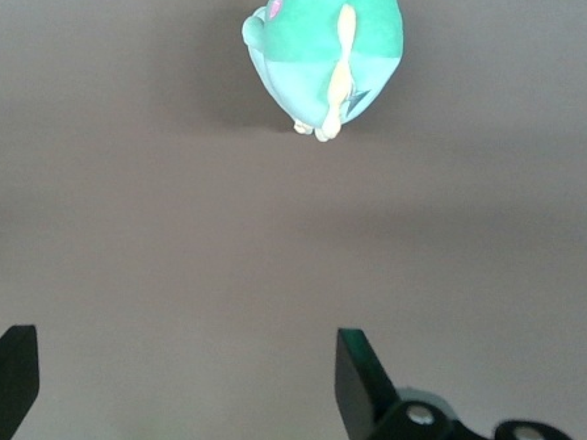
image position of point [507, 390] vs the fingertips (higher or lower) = lower
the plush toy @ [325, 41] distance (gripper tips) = 24.3 centimetres
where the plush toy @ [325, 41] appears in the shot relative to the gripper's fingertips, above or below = above
